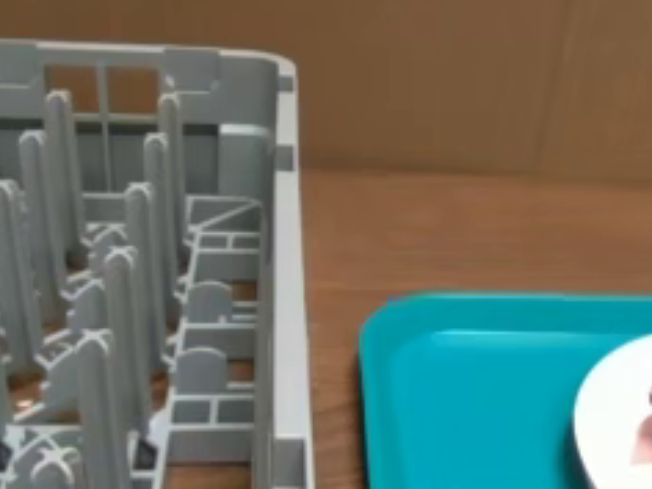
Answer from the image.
From the camera's viewpoint, the farther of pixel (252,29) and pixel (620,401) is pixel (252,29).
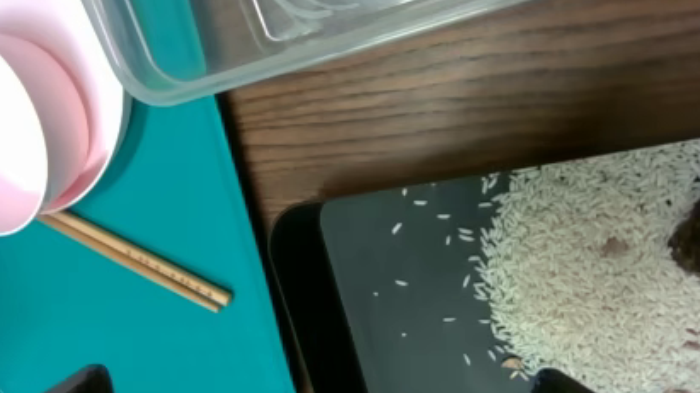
From the camera's viewpoint, the farther of pixel (205,266) and pixel (639,230) is pixel (205,266).
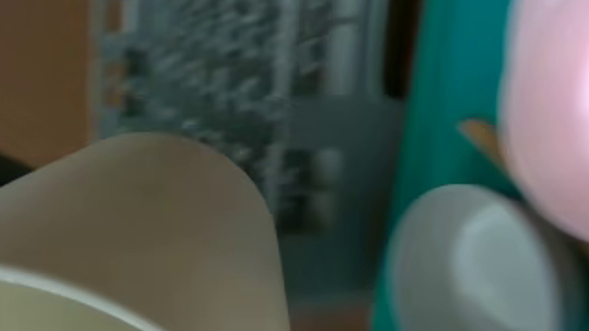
From the camera's viewpoint, the farther of pixel (301,36) and pixel (82,25) is pixel (82,25).
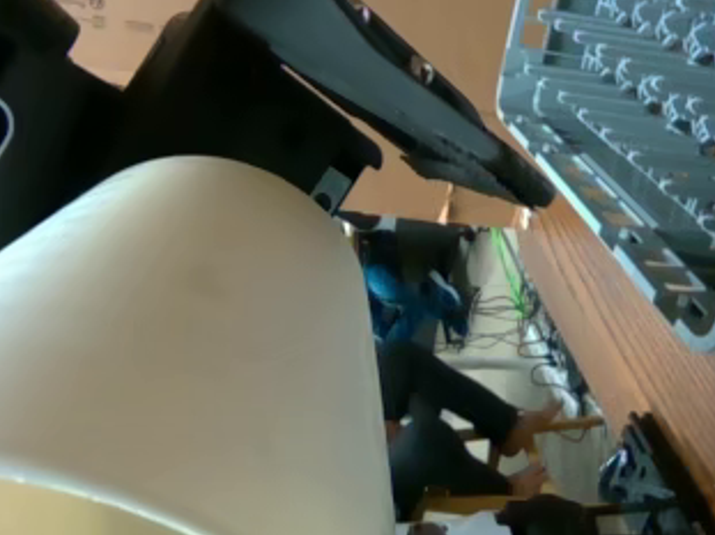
From the camera's viewpoint, the farther of pixel (132,24) and pixel (617,219) is pixel (132,24).
